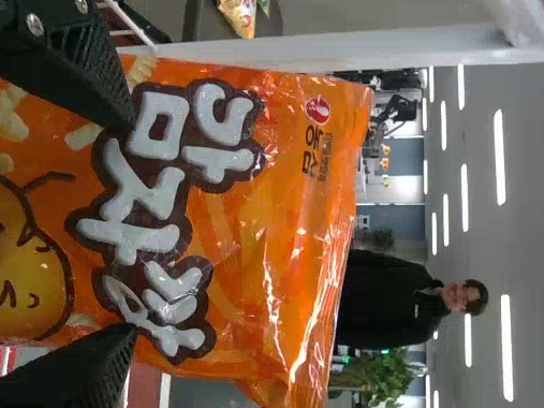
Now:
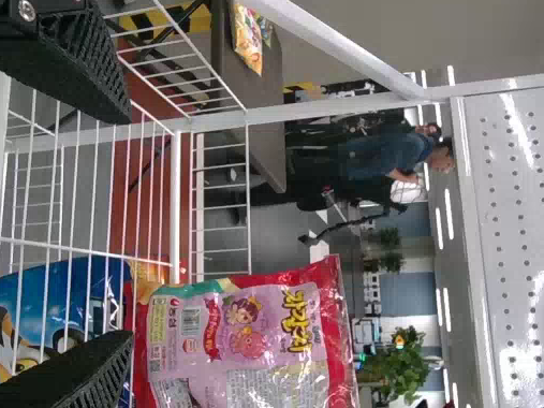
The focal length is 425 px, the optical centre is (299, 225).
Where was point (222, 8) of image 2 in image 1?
out of view
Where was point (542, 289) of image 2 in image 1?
out of view
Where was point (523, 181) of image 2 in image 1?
out of view
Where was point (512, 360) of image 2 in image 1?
out of view
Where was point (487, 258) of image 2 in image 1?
out of view
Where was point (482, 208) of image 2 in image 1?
out of view
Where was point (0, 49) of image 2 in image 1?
on the gripper
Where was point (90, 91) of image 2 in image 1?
on the gripper
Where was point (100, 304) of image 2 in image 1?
out of view
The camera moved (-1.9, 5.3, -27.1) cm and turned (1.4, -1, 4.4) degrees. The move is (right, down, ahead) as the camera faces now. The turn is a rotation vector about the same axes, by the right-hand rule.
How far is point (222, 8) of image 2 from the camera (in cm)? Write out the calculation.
In image 1: out of view, so can't triangulate
Depth ≈ 127.1 cm
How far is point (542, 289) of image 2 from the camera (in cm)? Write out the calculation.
In image 1: out of view, so can't triangulate
Depth ≈ 42.1 cm
